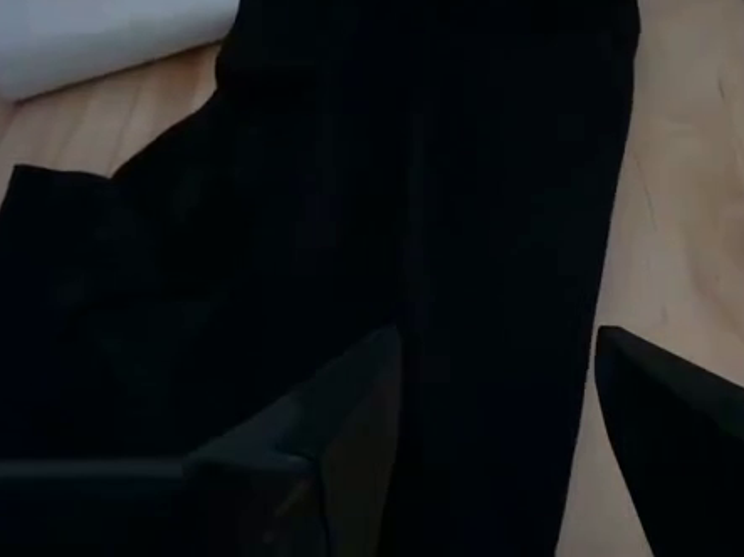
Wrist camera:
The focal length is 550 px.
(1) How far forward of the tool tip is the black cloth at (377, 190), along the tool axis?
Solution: 26.0 cm forward.
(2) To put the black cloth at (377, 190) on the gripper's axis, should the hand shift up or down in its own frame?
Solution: It's down in the gripper's frame.
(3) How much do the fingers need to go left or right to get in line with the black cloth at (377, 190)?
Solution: Probably 6.3 cm to the left.
